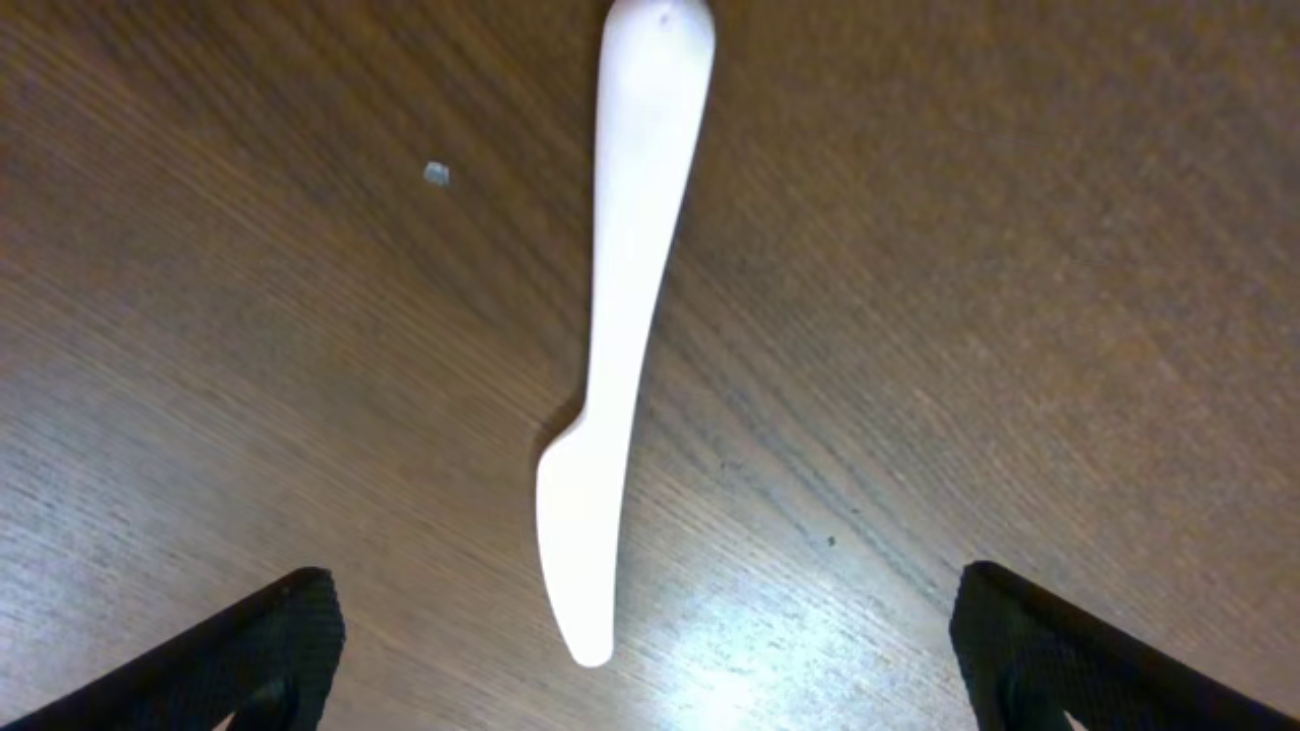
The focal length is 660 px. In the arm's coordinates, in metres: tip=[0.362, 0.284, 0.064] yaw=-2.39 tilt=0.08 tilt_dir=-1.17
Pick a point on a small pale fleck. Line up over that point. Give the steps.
Small pale fleck: pixel (435, 171)
Spot straight below the gripper: (641, 396)
Error right in the image: about -0.044 m
Error up in the image: about 0.052 m
Image right, in the arm's axes = (cos(yaw), sin(yaw)) = (cos(-2.39), sin(-2.39)) = (-0.731, -0.683)
Image up, in the arm's axes = (-sin(yaw), cos(yaw)) = (0.683, -0.731)
Move = error right * image right + error up * image up = -0.044 * (-0.731, -0.683) + 0.052 * (0.683, -0.731) = (0.068, -0.008) m
Target = tip + move = (0.362, 0.284) + (0.068, -0.008) = (0.430, 0.276) m
Distance to move = sqrt(0.068^2 + (-0.008)^2) = 0.068 m
Lined up already (within 0.02 m)? 0.068 >= 0.02, so no
